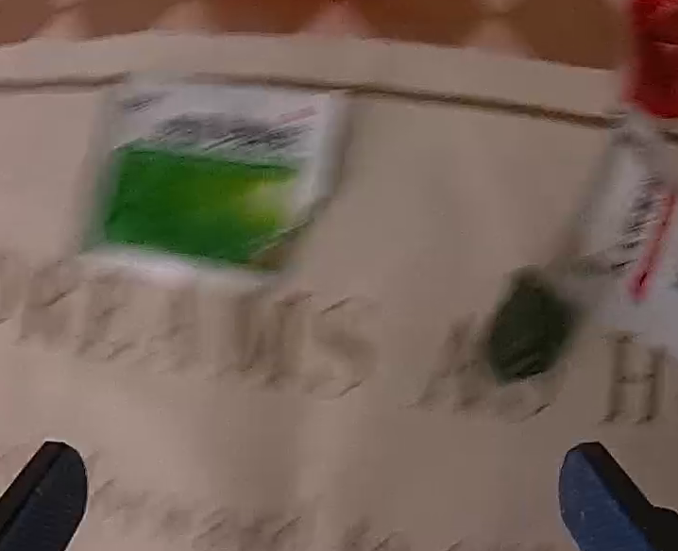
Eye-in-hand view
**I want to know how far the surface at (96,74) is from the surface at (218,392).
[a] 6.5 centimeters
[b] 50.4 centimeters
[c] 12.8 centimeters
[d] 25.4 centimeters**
[c] 12.8 centimeters

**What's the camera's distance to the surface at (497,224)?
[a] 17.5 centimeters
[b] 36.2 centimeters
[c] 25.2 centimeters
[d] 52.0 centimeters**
[a] 17.5 centimeters

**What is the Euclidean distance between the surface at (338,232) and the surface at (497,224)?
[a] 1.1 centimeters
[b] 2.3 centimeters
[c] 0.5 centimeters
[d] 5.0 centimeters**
[d] 5.0 centimeters

